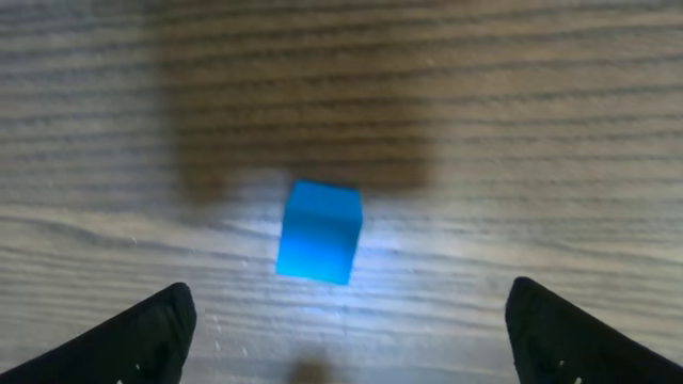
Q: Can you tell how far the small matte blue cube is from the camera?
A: 4.5 inches.
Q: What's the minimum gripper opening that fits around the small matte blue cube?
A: 1.0 inches.
